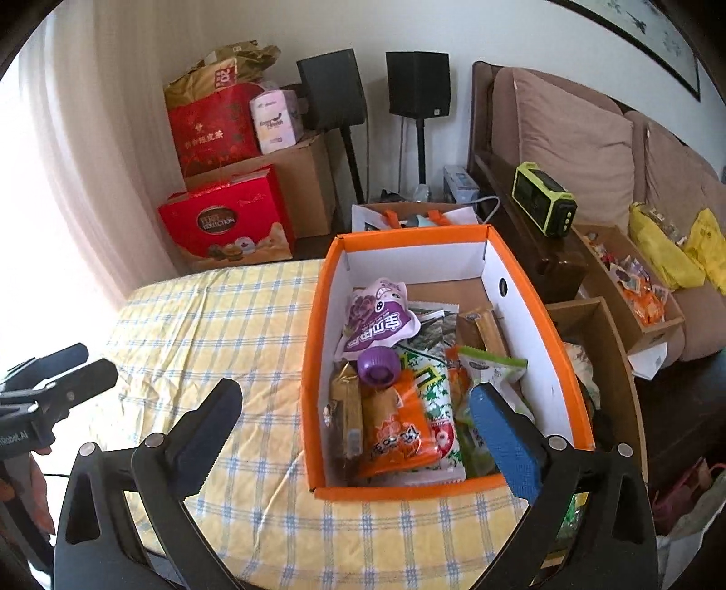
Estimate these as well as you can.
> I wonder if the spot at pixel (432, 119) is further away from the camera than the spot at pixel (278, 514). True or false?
true
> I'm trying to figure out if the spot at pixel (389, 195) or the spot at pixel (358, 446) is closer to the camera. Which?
Closer: the spot at pixel (358, 446)
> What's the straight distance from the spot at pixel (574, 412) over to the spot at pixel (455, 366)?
Roughly 4.1 inches.
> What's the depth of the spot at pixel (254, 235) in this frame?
25.6 inches.
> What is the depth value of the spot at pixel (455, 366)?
That's 8.3 inches.
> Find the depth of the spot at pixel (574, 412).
Somewhere near 5.2 inches.
